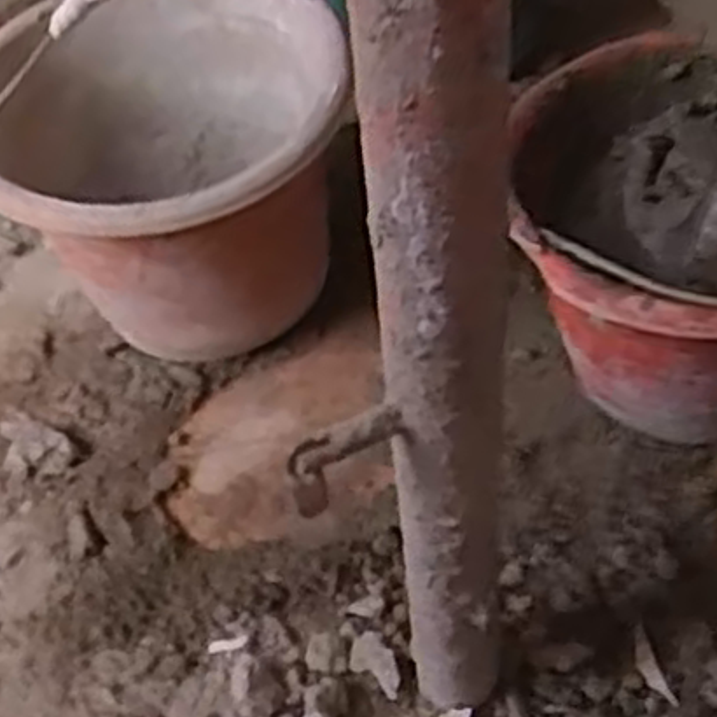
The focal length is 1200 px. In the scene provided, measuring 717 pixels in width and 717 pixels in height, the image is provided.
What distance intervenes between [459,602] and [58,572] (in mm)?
287

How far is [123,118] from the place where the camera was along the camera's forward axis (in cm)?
84.4

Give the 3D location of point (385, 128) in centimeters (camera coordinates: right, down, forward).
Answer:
(0.8, -6.3, 33.4)

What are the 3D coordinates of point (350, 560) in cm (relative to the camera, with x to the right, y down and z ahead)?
(-0.4, 11.6, 68.5)

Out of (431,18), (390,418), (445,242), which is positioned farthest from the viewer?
(390,418)

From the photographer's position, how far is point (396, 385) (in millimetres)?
423

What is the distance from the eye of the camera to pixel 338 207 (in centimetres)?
90.9

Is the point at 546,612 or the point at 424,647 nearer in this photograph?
the point at 424,647

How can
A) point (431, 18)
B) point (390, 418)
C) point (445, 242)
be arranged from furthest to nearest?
point (390, 418), point (445, 242), point (431, 18)

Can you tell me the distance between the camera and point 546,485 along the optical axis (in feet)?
2.327

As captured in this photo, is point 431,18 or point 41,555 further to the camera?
point 41,555

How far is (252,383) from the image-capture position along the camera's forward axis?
0.794m

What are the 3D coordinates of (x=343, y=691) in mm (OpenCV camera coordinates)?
(-8, 180, 642)

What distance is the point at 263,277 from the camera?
2.477ft

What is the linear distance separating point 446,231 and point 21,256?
1.993 ft

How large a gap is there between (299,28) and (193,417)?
0.255 meters

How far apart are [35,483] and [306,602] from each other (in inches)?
7.74

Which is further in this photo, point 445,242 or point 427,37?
point 445,242

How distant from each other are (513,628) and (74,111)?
0.466 meters

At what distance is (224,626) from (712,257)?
0.346 meters

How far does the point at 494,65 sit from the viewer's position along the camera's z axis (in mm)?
321

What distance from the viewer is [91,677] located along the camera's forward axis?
0.669 metres

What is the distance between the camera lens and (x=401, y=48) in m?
0.308
